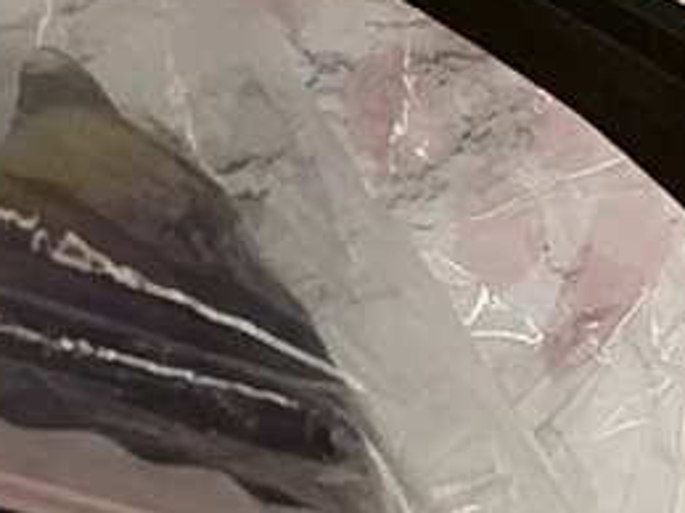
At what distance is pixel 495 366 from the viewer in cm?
20.5

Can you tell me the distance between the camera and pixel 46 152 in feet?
0.47

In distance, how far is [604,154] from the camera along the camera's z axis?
23.9cm

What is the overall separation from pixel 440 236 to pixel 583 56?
80mm

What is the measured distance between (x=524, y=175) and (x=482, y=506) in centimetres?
7.9

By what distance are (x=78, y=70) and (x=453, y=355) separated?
0.332 ft

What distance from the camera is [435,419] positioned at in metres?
0.19

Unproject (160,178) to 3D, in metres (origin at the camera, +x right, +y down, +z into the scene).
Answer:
(-0.032, -0.014, 0.155)

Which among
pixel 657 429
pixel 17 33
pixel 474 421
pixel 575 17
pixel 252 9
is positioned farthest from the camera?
pixel 657 429

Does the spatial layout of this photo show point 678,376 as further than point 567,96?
Yes

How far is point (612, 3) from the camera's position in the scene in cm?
12.5

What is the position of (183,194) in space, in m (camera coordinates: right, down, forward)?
(-0.028, -0.011, 0.157)

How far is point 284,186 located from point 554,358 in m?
0.09

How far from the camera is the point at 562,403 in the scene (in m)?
0.22

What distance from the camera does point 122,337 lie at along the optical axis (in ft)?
0.47

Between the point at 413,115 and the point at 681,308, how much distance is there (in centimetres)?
11.5

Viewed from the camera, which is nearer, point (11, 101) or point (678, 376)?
point (11, 101)

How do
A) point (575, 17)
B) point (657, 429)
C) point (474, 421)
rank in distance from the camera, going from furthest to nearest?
point (657, 429), point (474, 421), point (575, 17)

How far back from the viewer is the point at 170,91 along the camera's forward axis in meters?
0.16

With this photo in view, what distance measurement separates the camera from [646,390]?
0.797 ft

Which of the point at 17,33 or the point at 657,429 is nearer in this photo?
the point at 17,33

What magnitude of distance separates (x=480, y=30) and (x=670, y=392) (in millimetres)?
162

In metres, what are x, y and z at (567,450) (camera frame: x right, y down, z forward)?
(0.058, 0.048, 0.219)
